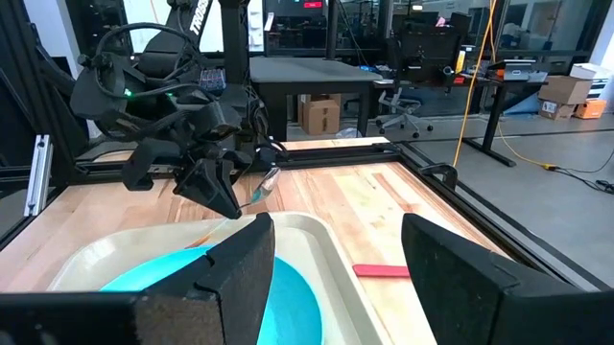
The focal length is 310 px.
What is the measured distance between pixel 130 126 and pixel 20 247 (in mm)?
302

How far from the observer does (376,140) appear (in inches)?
34.35

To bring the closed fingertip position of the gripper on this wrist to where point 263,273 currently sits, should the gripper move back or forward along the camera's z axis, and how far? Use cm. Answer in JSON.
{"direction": "back", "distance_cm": 2.1}

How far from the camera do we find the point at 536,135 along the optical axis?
12.211ft

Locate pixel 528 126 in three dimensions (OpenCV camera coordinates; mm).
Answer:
(2838, -615, 4087)

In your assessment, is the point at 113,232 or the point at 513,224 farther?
the point at 513,224

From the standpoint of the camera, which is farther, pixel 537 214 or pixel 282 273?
pixel 537 214

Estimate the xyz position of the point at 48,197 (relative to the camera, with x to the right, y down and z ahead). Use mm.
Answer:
(-498, 48, 578)

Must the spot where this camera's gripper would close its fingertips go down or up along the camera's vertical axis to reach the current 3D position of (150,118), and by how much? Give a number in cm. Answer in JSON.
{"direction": "up", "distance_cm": 7.9}

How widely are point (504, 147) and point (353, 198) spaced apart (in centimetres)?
341.4

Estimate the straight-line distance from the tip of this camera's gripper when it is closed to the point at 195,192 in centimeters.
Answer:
29.2

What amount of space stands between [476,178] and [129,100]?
2839mm

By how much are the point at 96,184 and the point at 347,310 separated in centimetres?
56.5

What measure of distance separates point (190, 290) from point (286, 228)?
456 millimetres

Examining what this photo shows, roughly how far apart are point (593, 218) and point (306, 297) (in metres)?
2.64

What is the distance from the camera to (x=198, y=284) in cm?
6.0

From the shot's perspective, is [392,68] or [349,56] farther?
[349,56]

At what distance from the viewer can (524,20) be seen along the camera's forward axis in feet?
14.23

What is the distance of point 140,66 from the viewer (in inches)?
13.87

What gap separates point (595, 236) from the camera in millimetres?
1947

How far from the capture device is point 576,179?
2.68 meters

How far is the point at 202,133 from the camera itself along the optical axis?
1.182 ft

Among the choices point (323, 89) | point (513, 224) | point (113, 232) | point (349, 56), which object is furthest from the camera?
point (349, 56)

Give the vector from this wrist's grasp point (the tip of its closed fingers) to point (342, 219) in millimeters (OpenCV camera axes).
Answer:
(38, 63, 429)

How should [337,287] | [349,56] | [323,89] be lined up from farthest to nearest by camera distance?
[349,56] > [323,89] > [337,287]

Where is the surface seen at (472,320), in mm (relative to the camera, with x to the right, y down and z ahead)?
(35, 32, 67)

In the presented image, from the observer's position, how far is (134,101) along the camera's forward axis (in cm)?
33.2
